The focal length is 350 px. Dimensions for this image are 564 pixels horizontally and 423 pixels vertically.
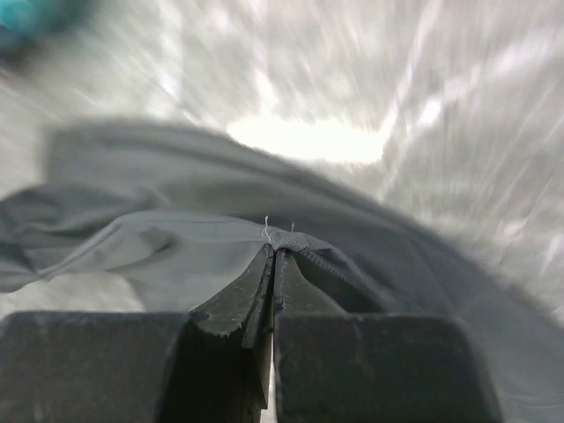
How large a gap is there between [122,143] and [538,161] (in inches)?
15.73

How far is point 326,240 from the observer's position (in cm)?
29.7

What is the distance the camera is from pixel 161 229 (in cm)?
33.3

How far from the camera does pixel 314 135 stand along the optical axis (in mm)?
304

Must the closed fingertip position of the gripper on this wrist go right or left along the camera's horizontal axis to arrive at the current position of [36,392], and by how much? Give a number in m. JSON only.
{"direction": "left", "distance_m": 0.016}

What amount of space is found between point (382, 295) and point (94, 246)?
29.8cm

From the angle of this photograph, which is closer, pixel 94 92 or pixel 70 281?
pixel 94 92

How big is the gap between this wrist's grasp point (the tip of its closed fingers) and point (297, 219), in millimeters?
162

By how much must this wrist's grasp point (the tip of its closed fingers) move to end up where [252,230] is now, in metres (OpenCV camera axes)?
(-0.026, -0.001, 0.150)

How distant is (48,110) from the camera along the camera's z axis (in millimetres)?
462

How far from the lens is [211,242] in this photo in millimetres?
320

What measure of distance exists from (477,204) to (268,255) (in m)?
0.195

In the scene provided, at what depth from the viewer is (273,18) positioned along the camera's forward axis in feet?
1.016

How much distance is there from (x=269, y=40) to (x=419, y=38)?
0.131 metres

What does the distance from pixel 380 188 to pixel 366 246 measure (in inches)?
1.93

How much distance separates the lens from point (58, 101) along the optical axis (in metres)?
0.452

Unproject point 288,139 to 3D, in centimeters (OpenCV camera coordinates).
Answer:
(0.0, -6.3, 31.5)

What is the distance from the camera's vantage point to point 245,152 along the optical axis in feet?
1.100

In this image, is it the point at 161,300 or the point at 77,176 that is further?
the point at 77,176

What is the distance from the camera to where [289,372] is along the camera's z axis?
0.100ft

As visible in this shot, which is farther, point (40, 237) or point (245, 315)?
point (40, 237)

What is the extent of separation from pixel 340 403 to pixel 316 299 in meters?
0.058

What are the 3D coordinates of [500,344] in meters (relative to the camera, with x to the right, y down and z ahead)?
(0.154, 0.098, 0.249)

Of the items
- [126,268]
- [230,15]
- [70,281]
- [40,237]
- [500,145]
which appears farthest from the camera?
[70,281]

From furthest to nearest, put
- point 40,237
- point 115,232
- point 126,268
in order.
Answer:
point 40,237 > point 126,268 > point 115,232

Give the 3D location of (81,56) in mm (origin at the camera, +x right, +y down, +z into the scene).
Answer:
(-256, -189, 424)

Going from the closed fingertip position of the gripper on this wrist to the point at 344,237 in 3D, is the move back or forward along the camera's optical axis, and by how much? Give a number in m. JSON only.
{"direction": "forward", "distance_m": 0.144}
